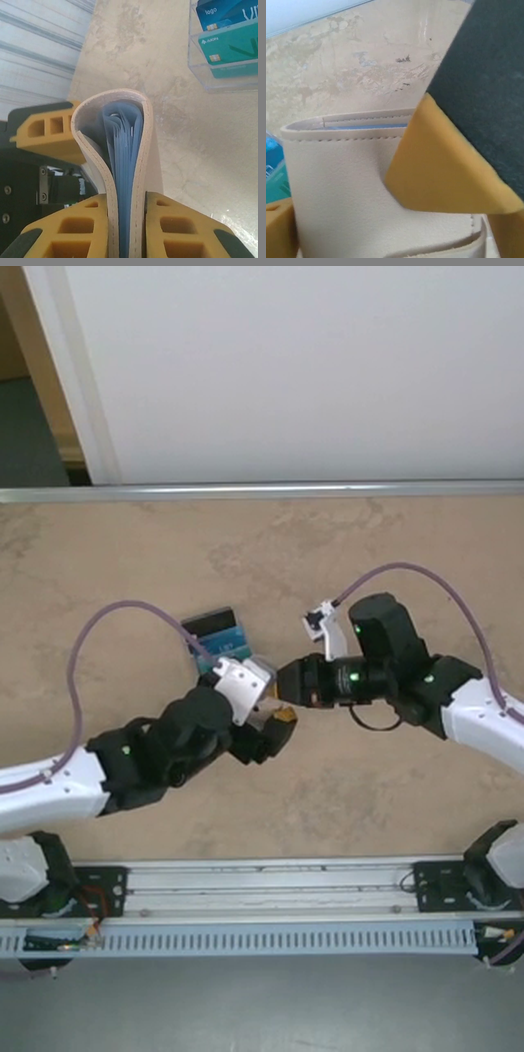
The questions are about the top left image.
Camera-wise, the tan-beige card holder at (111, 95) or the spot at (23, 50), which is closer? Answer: tan-beige card holder at (111, 95)
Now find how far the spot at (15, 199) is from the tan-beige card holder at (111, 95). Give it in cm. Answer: 9
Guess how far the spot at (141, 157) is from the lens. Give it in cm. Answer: 8
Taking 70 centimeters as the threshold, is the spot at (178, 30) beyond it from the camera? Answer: no
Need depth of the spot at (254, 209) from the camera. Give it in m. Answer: 0.21
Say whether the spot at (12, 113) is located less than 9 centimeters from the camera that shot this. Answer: no
